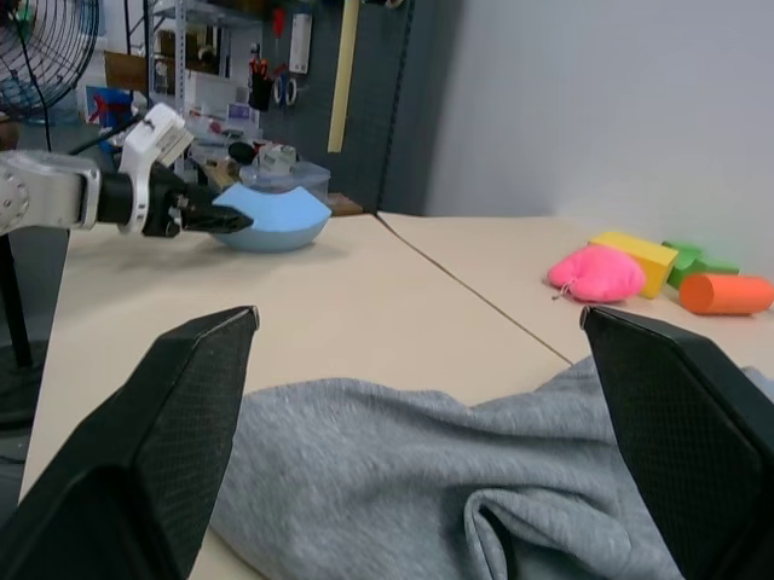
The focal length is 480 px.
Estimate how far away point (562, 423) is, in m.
0.266
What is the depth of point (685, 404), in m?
0.068
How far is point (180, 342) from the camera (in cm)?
7.3
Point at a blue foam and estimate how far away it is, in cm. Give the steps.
Pixel: (279, 215)
Endpoints: (270, 251), (273, 194)
Apparent size = sqrt((273 - 270)^2 + (251 - 194)^2) = 57 px
Real size ≈ 6.5 cm
Distance from the camera = focal length * real size / apparent size = 480 * 6.5 / 57 = 54.7 cm
